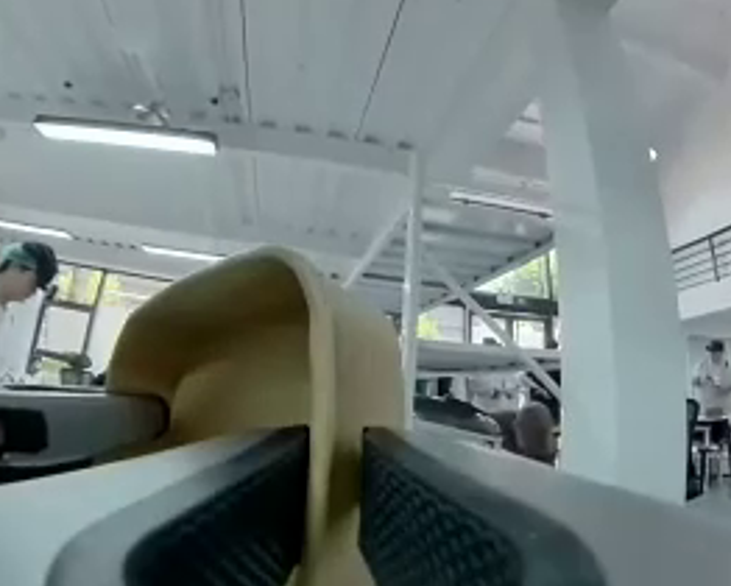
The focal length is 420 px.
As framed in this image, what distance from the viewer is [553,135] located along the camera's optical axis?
1.24m

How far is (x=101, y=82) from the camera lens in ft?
7.14

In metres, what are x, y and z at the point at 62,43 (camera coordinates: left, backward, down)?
(1.754, -1.819, -1.387)

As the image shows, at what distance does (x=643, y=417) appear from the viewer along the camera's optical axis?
917 mm

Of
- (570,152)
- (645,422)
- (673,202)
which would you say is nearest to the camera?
(645,422)

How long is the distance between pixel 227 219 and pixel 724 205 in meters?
7.03

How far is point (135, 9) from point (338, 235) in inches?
123.53

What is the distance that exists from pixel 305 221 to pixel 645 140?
3467 millimetres

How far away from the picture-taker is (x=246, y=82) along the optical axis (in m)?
2.18

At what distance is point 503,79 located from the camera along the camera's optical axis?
172.5 centimetres

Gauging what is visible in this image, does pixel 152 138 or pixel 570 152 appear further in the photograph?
pixel 152 138

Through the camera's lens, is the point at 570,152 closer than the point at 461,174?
Yes

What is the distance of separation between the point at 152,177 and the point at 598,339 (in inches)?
145.06

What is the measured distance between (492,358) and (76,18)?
2.56m

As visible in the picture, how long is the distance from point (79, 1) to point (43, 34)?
17.38 inches

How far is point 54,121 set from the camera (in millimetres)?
2006

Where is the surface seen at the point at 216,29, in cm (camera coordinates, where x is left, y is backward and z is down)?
(75.4, -178.5, -131.3)

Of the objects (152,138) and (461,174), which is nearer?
(152,138)

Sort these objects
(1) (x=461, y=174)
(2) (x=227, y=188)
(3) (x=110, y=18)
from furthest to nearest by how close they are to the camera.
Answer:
(2) (x=227, y=188), (1) (x=461, y=174), (3) (x=110, y=18)

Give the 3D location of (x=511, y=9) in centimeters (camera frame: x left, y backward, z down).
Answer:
(-67.5, -157.3, -124.4)

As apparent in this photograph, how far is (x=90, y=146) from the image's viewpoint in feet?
9.69

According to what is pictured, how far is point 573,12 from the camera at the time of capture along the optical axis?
119.8 cm

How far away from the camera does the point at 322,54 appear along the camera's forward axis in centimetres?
195.0
